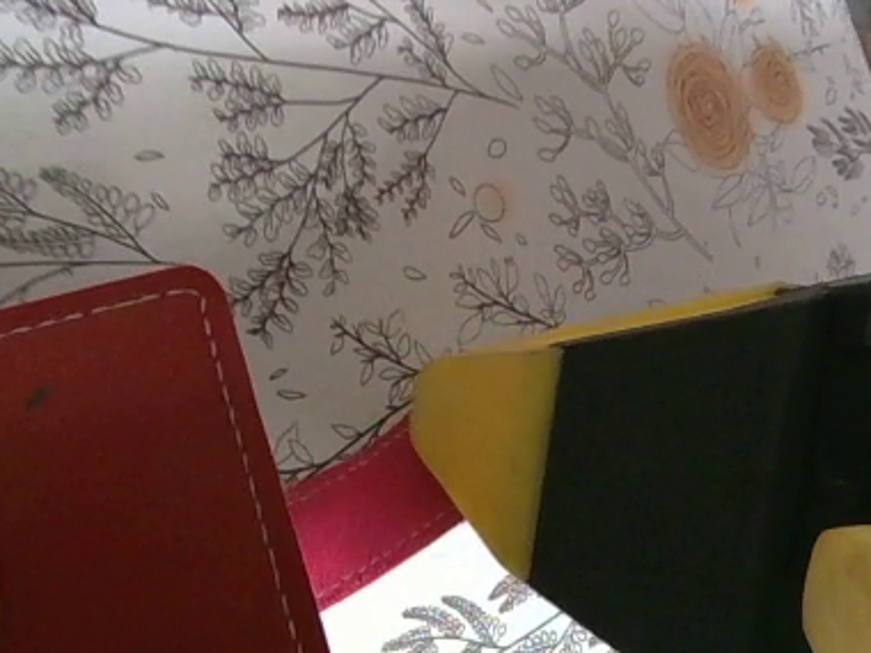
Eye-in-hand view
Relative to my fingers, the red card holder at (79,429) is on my left.
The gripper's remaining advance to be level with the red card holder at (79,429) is 1.3 cm.
